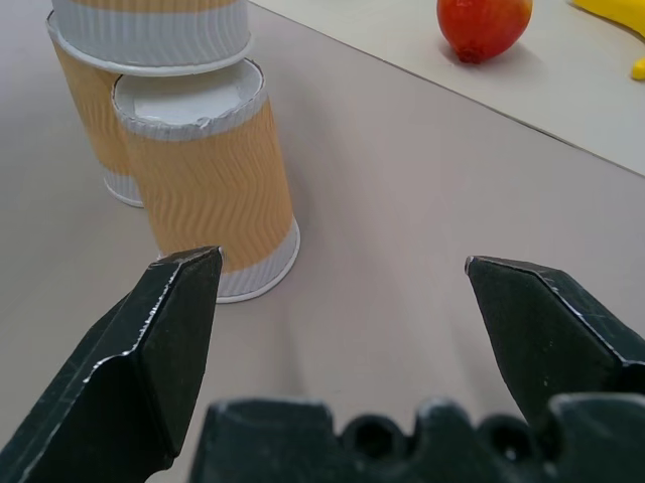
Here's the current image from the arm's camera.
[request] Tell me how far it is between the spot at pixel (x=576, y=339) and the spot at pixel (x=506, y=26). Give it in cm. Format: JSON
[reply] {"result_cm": 29.7}
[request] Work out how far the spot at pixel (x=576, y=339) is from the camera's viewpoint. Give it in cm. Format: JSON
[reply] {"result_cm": 6.5}
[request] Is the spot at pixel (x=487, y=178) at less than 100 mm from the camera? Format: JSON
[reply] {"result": false}
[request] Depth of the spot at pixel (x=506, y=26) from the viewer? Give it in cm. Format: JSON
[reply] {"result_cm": 28.7}
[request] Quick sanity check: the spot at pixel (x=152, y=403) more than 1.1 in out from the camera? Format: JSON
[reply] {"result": true}
